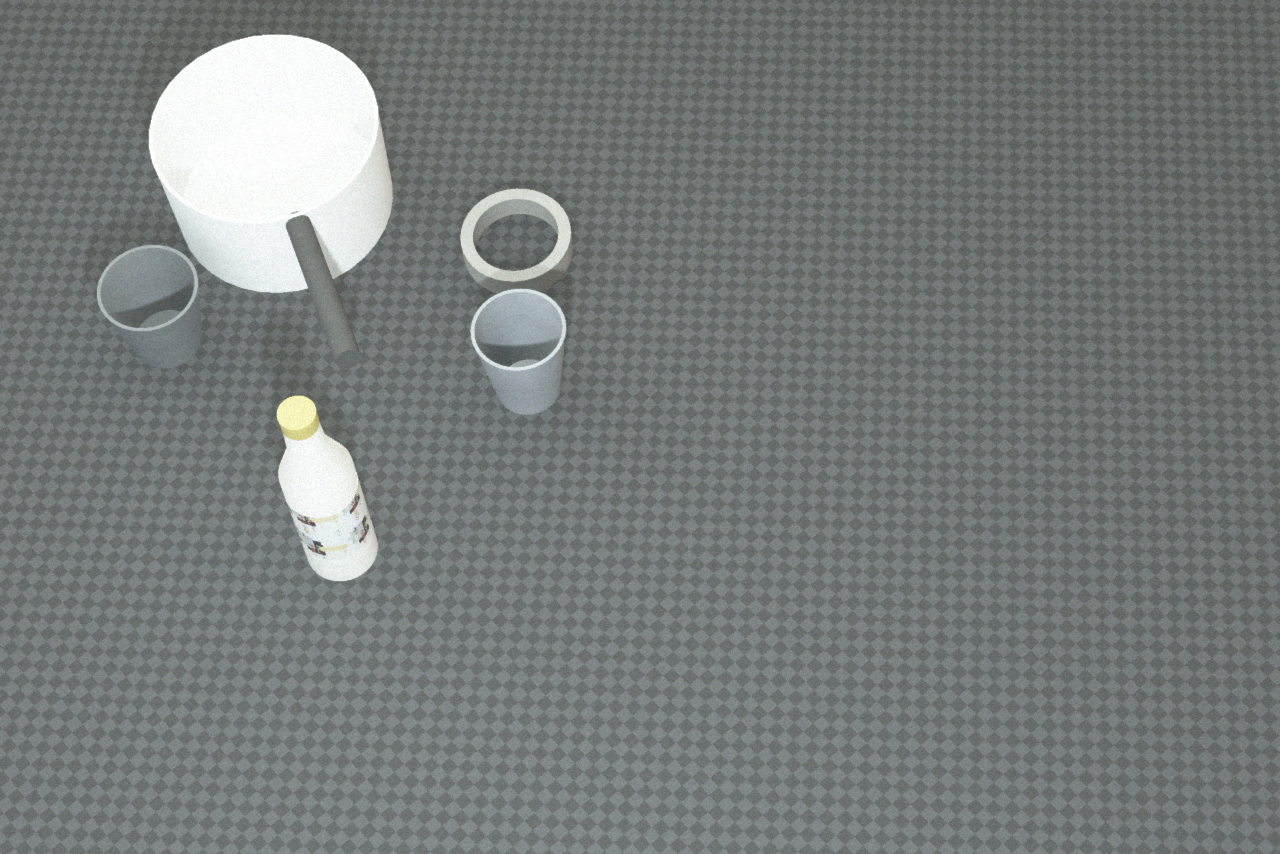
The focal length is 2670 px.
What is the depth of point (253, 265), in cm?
233.0
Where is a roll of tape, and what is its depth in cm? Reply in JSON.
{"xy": [508, 207], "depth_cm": 238.5}
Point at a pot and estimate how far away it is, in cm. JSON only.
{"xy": [276, 162], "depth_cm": 243.3}
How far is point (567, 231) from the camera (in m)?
2.355
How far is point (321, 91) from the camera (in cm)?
241.9
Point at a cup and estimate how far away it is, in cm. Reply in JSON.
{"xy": [153, 304], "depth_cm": 235.2}
